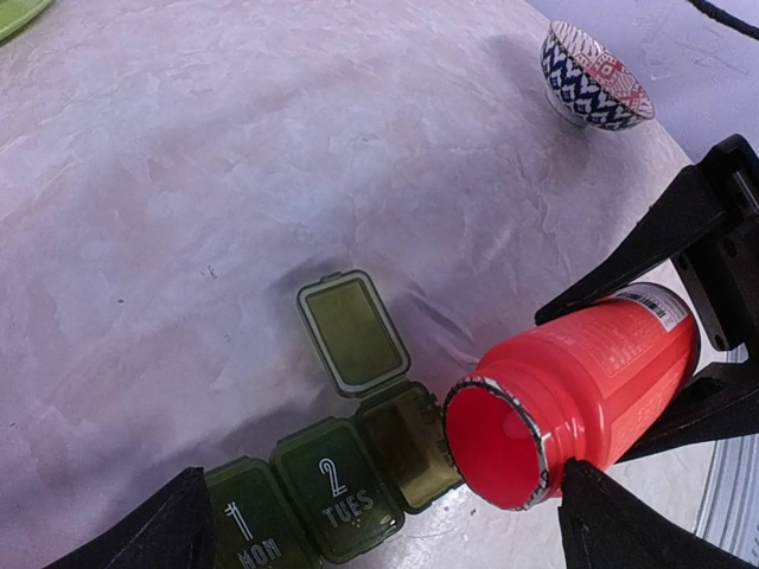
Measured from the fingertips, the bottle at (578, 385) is 5 cm away.
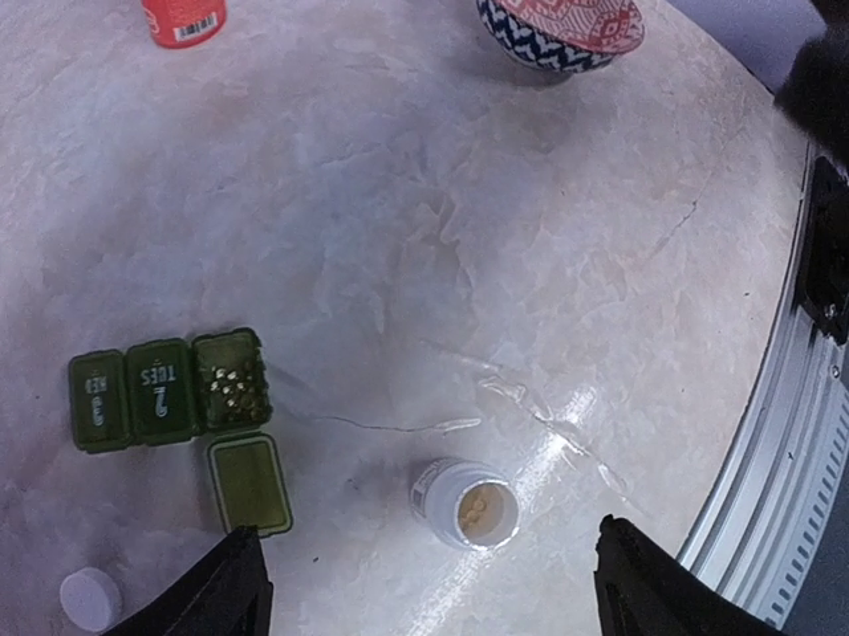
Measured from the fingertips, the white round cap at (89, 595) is 18 cm away.
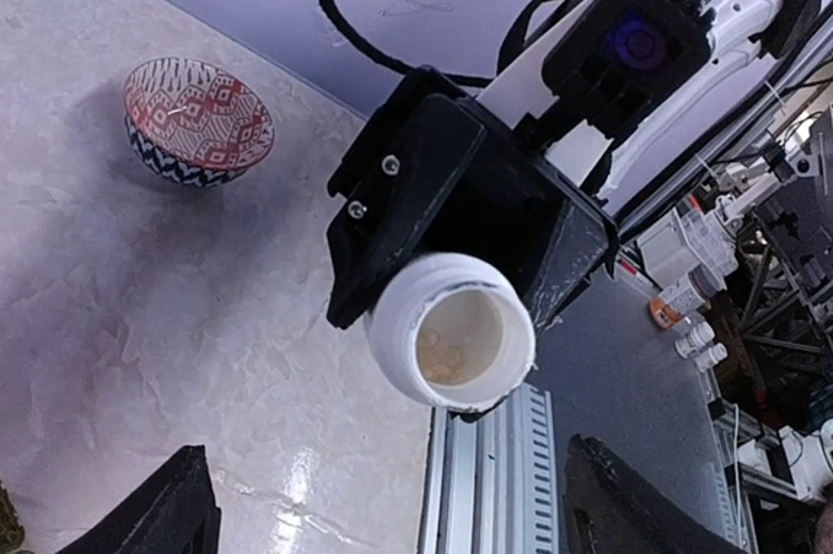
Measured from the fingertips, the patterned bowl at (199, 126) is 36 cm away.
